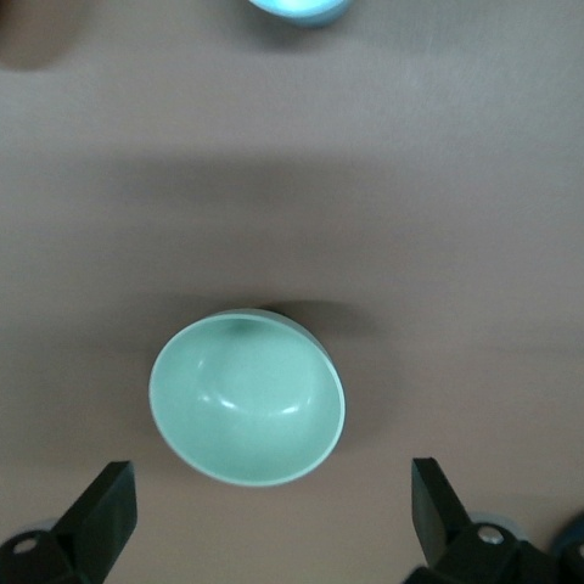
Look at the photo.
> Robot, how far are your fingertips from the green bowl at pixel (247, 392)? (in inches)
8.3 in
